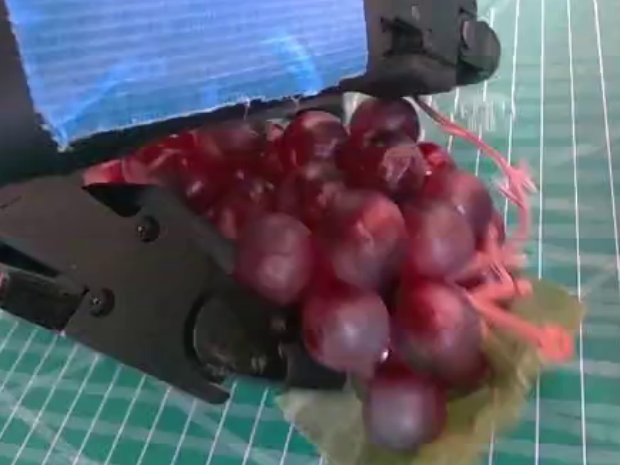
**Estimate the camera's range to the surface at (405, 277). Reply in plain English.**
The camera is separated from the surface at (405, 277) by 11.3 cm.

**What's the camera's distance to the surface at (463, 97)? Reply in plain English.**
The surface at (463, 97) sits 19.4 cm from the camera.

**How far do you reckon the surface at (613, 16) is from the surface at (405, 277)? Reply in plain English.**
From the surface at (613, 16) to the surface at (405, 277) it is 15.7 cm.

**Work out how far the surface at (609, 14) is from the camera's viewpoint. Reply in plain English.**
The surface at (609, 14) sits 19.9 cm from the camera.

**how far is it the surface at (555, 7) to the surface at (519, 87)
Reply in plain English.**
The segment joining the surface at (555, 7) and the surface at (519, 87) has a length of 5.1 cm.

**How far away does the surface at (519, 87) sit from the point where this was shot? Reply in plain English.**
The surface at (519, 87) sits 18.9 cm from the camera.

